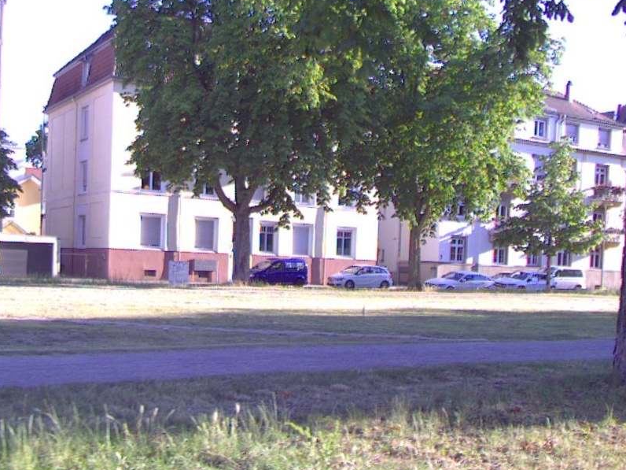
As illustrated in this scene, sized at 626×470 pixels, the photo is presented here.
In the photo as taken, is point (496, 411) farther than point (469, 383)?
No

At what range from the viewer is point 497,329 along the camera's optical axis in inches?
658

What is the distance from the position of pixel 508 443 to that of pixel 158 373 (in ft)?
12.7

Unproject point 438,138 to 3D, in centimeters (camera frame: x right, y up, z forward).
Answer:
(518, 386, 3397)

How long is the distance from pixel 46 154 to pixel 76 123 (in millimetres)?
6550

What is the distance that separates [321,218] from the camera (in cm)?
5308

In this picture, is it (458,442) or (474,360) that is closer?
(458,442)

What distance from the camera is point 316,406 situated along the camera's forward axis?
7.15 meters

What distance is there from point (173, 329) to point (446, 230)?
48137 millimetres

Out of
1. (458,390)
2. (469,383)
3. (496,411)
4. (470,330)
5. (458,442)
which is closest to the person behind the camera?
(458,442)

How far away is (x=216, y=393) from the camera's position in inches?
293

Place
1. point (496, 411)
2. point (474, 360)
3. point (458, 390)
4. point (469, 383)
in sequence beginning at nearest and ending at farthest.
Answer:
point (496, 411), point (458, 390), point (469, 383), point (474, 360)

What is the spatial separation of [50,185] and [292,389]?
4944cm

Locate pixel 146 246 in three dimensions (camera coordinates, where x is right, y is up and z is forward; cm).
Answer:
(-1004, -67, 4576)

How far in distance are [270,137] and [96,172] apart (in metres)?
19.6

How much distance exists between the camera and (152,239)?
46.3 metres

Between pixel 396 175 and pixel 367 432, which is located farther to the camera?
pixel 396 175

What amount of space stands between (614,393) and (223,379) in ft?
13.1

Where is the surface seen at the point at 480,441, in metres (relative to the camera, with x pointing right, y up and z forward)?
(1.27, -1.53, 6.08)

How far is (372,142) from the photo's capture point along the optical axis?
127ft

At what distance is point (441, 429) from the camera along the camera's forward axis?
656cm

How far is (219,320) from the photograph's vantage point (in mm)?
15597

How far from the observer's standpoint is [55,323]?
519 inches
